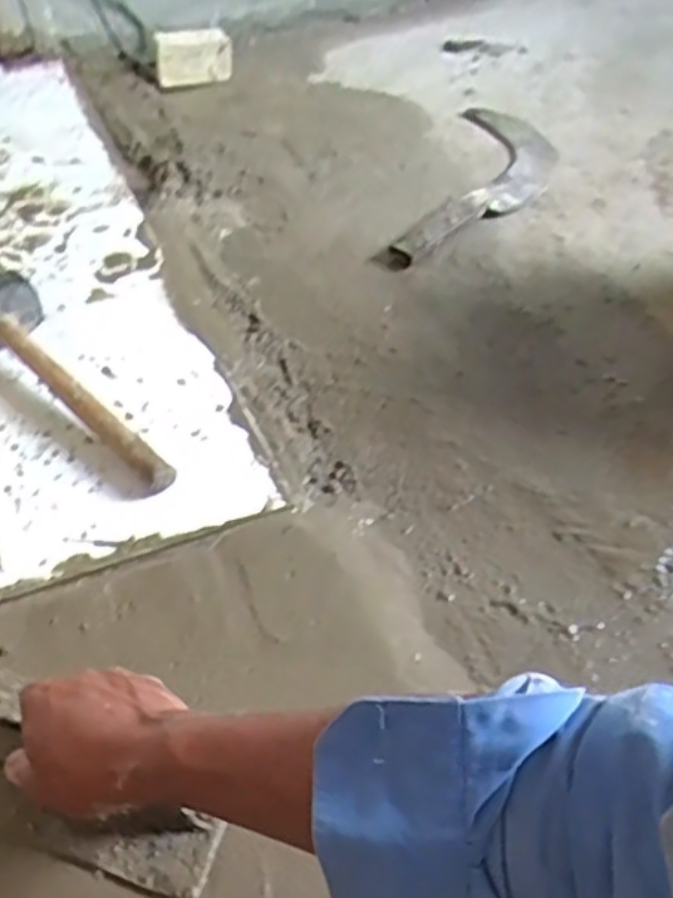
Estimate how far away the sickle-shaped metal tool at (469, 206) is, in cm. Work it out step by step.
Edges: (498, 111), (401, 270)
Physical span across the view ≈ 22.2 cm
Span in the image = sqrt((498 - 401)^2 + (270 - 111)^2) = 186 px
Focal length ≈ 860 px
Depth = focal length * physical span / span in the image = 860 * 22.2 / 186 = 102.6 cm
